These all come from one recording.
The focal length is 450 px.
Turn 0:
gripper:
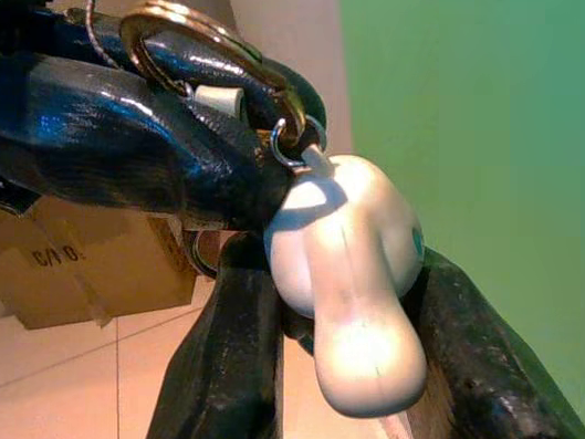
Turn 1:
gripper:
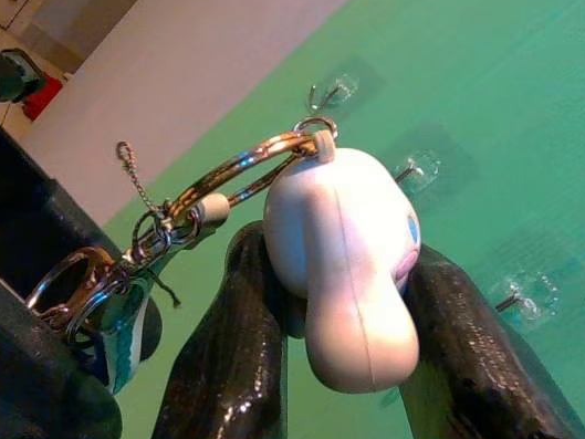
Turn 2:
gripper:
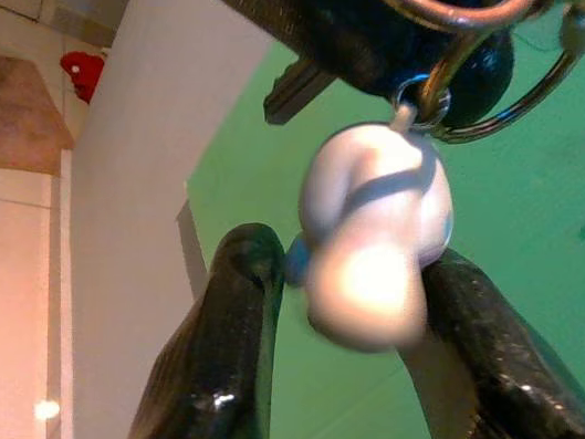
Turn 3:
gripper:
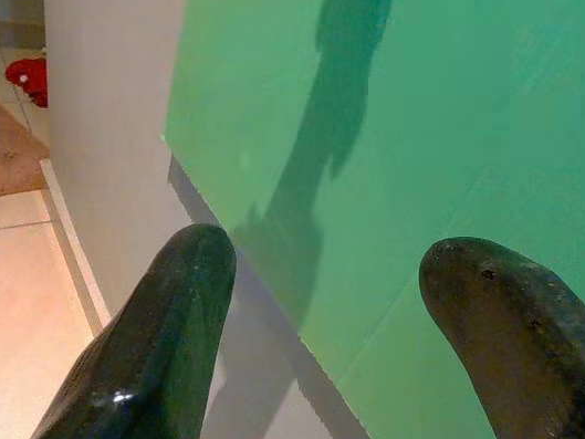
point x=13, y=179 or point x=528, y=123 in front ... Point x=528, y=123.
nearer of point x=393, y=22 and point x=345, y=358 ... Point x=393, y=22.
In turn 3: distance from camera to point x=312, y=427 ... 0.345 m.
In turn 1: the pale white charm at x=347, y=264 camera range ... 0.067 m.
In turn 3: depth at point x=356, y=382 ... 0.269 m.
